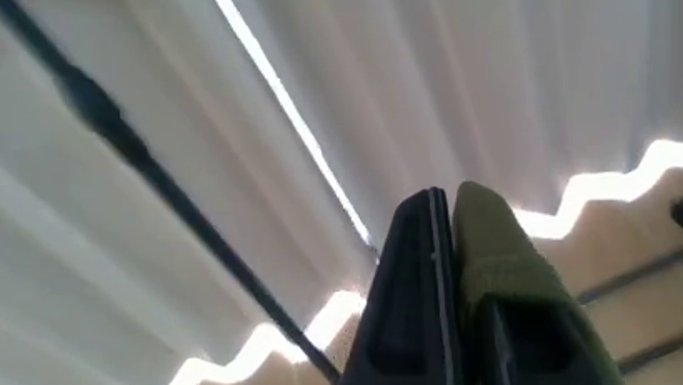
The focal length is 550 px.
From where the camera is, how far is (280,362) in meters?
1.25

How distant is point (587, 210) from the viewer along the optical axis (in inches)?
46.37

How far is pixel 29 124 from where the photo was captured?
80.5cm

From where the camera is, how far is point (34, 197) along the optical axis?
2.872ft

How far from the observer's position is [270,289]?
1100mm

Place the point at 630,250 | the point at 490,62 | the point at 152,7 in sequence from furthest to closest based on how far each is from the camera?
the point at 630,250
the point at 490,62
the point at 152,7

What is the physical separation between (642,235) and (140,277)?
1010 mm

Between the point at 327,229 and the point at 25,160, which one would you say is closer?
the point at 25,160

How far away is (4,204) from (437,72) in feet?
2.26

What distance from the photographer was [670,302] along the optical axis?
38.56 inches

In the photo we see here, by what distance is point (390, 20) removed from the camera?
795 mm

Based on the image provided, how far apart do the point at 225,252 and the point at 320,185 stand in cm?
36.5

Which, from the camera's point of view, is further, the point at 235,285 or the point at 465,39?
the point at 235,285

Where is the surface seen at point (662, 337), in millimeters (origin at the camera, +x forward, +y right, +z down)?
(943, 605, 272)

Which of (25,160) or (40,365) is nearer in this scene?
(25,160)

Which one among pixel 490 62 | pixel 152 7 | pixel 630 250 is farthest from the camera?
pixel 630 250

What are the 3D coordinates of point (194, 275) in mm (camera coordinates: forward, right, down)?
(1051, -273, 157)

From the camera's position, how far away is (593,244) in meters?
1.13

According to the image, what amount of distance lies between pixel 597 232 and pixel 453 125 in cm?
46.6

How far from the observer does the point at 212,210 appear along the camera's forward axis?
95.2 centimetres

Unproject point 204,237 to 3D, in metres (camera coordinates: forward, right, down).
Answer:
(0.576, -0.139, 0.047)

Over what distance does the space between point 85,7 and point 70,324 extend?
62.3 centimetres

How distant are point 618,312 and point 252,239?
2.386 feet
